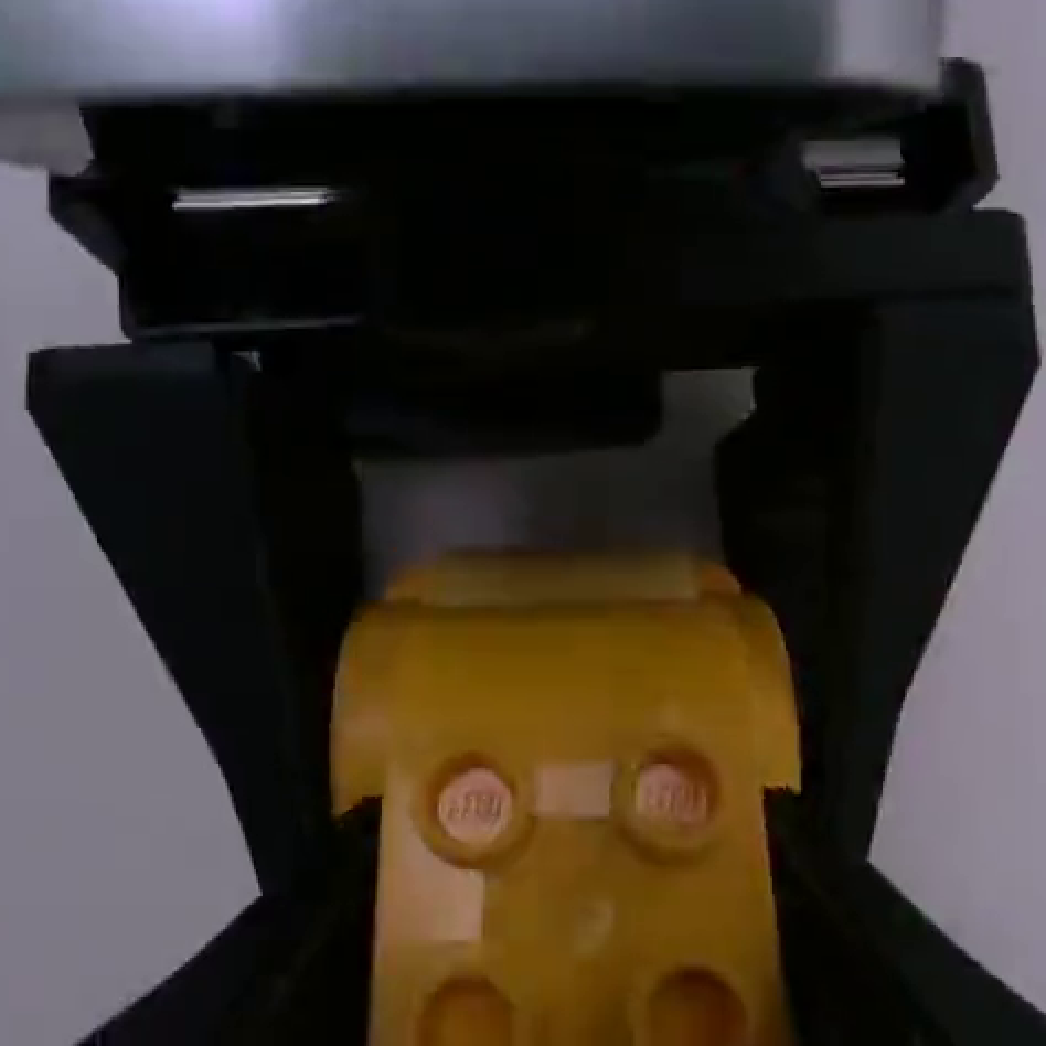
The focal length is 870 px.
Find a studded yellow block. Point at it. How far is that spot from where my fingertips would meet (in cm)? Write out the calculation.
Where the fingertips would meet: pixel (582, 843), depth ≈ 9.5 cm
Studded yellow block: pixel (570, 727), depth ≈ 7.7 cm
Forward = object depth - fingertip depth = 7.7 - 9.5 = -1.8 cm
Right of the fingertips ≈ -0.1 cm
Down from the fingertips ≈ -1.7 cm
Straight-line distance = √(forward² + right² + down²) = √((-1.8)² + (-0.1)² + (-1.7)²) = 2.5 cm
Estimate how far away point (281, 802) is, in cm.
9.3
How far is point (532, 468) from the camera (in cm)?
15.2
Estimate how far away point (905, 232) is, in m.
0.089
